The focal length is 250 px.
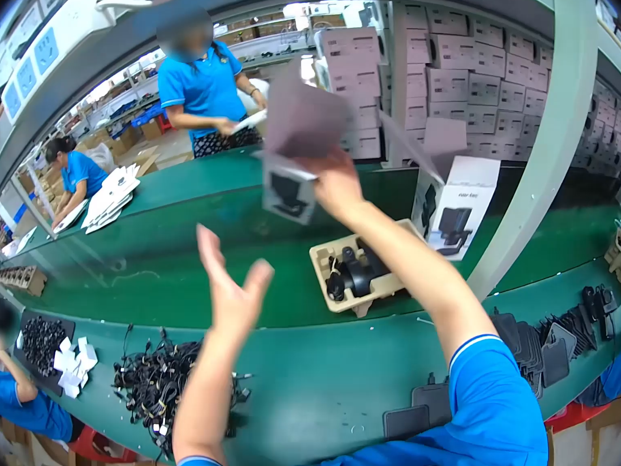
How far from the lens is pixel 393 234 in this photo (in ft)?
1.09

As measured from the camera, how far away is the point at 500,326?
1.240 feet

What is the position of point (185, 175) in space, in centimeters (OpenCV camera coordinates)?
(-62.9, -29.4, 112.5)

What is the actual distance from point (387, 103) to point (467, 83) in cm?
29.8

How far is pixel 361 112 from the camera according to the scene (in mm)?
725

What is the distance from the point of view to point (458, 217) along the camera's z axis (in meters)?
0.44

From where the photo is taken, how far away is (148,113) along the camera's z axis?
3333 mm

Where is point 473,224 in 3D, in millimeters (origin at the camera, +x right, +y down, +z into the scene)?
(348, -21, 448)

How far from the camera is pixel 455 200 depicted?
0.41m

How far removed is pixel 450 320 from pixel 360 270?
0.23m

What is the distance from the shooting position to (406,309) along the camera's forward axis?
493 mm

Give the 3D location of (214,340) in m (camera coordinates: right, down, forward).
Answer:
(-0.127, 0.139, 0.286)

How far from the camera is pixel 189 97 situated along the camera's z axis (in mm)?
920

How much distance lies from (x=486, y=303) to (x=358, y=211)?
1.330 feet

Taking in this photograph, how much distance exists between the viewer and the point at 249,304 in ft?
0.97
